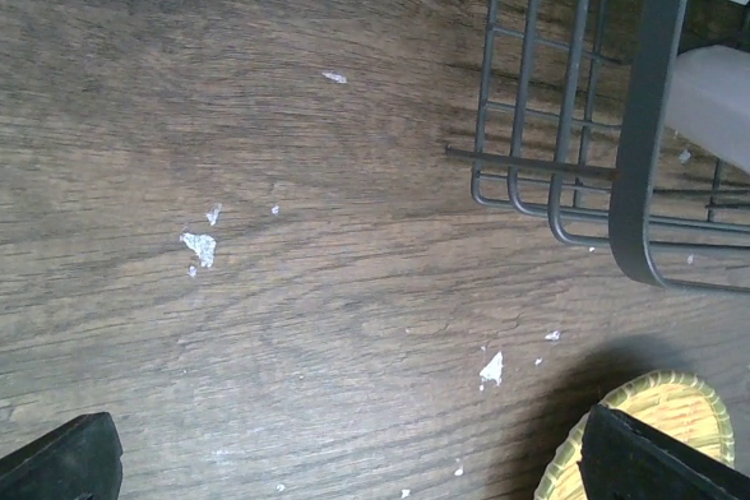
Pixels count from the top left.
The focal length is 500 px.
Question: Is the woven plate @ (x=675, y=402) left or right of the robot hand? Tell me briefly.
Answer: Going by the photo, right.

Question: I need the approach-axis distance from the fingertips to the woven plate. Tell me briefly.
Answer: Approx. 0.168 meters.

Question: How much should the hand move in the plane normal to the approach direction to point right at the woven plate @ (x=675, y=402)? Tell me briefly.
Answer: Move 0.202 meters right and 0.137 meters down.

